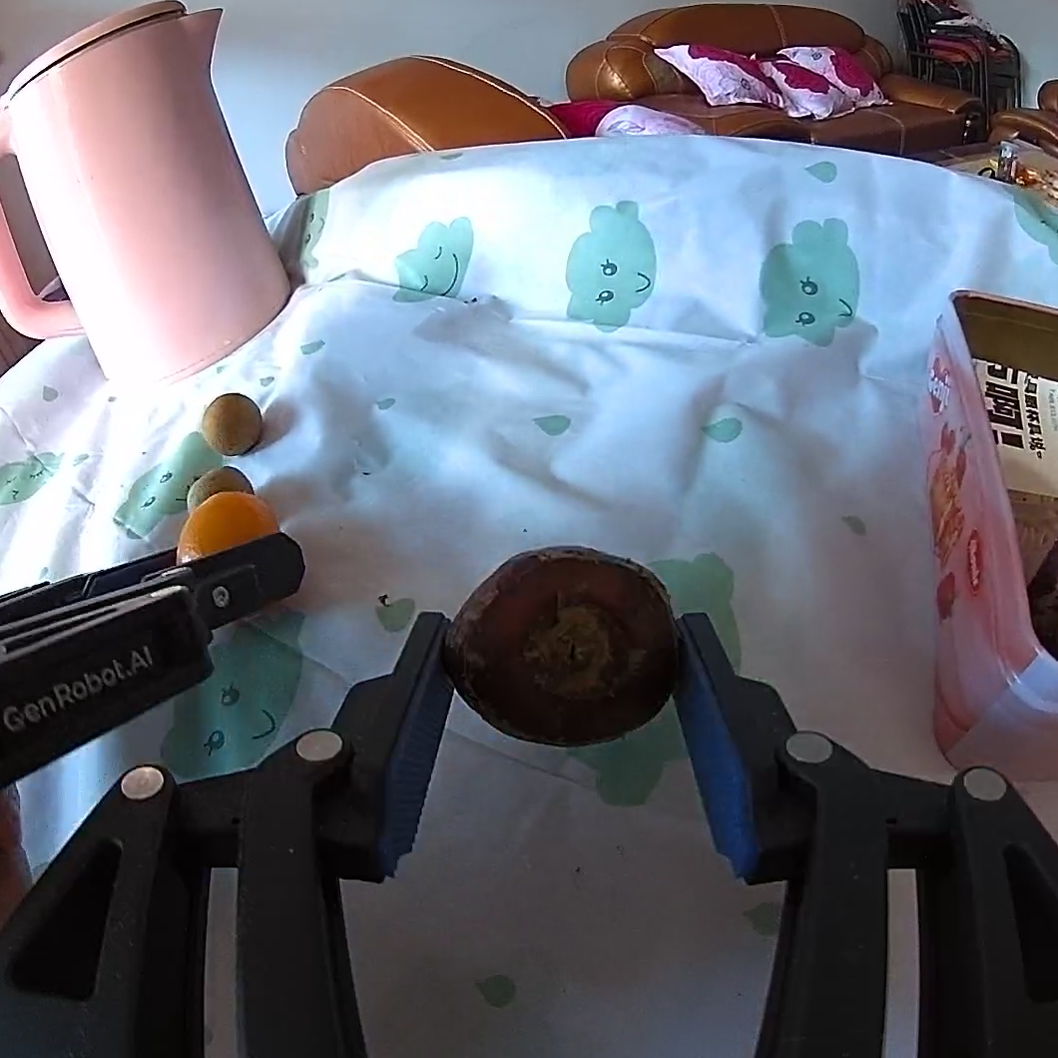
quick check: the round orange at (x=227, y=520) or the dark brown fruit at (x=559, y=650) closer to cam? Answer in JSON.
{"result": "dark brown fruit"}
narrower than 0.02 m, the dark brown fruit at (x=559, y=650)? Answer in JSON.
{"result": false}
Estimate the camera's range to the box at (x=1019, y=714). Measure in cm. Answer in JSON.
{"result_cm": 8.9}
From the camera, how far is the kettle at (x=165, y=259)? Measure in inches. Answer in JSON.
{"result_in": 10.6}
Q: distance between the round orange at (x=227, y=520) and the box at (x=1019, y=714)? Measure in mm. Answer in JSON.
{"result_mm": 208}
